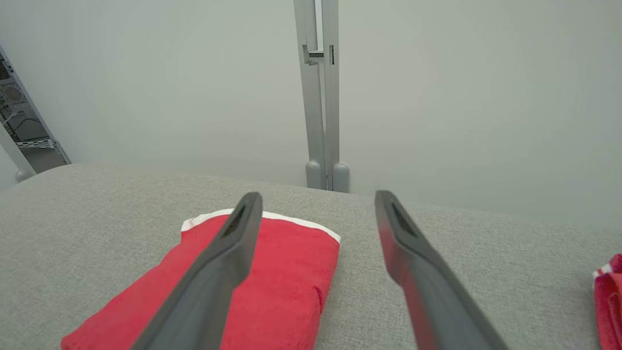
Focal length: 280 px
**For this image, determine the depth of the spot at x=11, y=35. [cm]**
79.1 cm

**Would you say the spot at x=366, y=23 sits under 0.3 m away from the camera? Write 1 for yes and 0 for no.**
0

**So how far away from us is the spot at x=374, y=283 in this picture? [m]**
0.264 m

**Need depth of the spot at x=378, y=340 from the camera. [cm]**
22.0 cm

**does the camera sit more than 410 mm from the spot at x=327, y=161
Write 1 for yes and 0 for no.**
1

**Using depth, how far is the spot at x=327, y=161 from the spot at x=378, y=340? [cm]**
50.5 cm

